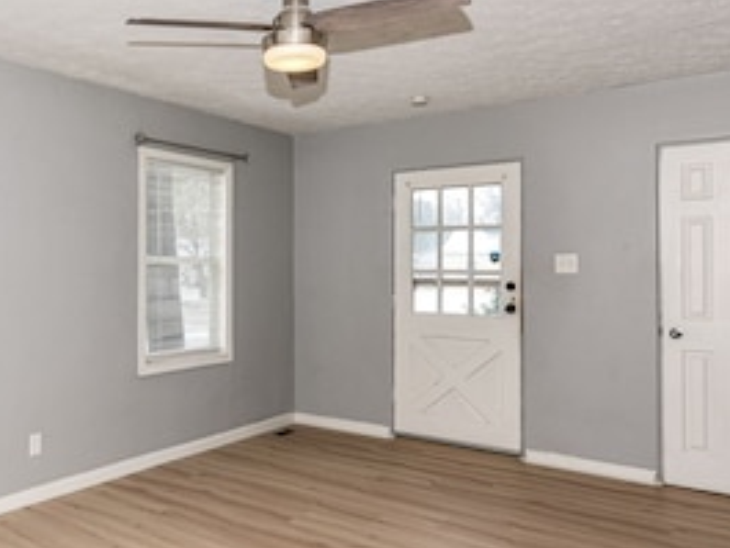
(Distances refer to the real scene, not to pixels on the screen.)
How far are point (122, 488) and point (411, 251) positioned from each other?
109 inches

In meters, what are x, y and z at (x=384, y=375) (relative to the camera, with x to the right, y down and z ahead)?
(0.08, 0.77, 6.01)

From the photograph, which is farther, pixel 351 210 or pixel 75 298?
pixel 351 210

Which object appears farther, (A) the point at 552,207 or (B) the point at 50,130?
(A) the point at 552,207

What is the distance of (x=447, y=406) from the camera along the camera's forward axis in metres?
5.81

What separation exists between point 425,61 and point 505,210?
1615mm

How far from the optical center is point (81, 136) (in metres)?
4.21

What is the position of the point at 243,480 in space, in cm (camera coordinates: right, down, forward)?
(-79, 128, 468)

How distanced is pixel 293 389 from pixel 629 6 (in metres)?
3.89

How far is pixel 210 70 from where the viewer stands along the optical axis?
13.5ft

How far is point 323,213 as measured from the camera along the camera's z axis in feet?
20.3

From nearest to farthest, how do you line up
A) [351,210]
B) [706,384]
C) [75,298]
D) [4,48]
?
1. [4,48]
2. [75,298]
3. [706,384]
4. [351,210]

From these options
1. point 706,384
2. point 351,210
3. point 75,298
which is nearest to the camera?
point 75,298

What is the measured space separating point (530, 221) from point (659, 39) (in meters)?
1.61

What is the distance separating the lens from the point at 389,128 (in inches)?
233

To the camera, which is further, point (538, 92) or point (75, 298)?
point (538, 92)

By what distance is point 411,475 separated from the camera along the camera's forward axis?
199 inches

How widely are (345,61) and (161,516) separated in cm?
267

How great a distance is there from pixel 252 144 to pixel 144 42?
2368mm

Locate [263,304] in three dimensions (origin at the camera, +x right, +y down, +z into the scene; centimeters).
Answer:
(-85, 23, 594)

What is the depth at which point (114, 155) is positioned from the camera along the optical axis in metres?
4.45

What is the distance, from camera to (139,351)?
468cm

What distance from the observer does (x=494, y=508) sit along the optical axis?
4511 mm
